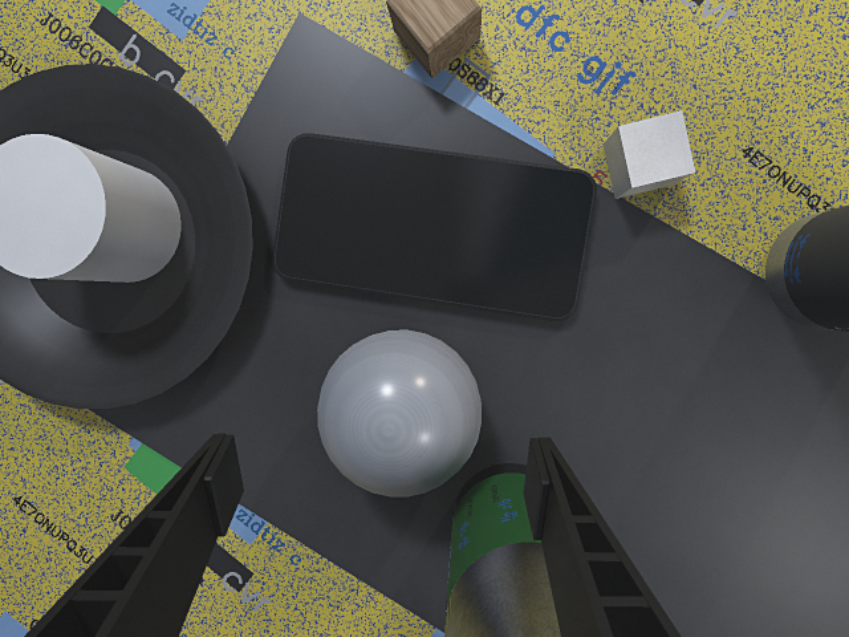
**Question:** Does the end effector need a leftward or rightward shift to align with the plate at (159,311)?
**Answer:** Looks like left.

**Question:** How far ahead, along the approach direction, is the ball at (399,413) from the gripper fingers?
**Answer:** 6.0 cm more.

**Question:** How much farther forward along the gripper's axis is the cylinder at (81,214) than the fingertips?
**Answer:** Roughly 10.7 cm ahead of the tips.

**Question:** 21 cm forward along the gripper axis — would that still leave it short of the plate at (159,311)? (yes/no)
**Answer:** no

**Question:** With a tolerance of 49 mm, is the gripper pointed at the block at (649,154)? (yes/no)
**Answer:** no

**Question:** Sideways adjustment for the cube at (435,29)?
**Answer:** Around 1.4 cm right.

